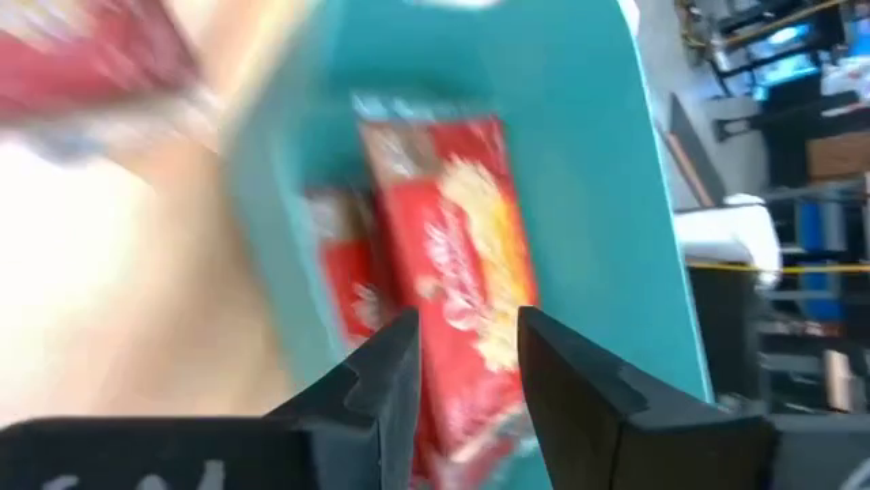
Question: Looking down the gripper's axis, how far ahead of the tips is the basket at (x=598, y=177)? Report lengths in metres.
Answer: About 0.131 metres.

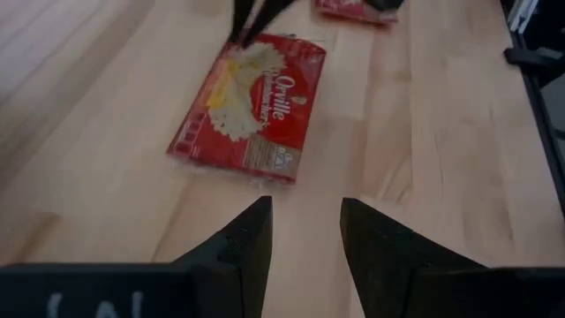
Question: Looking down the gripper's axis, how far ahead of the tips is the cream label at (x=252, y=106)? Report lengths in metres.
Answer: About 0.149 metres.

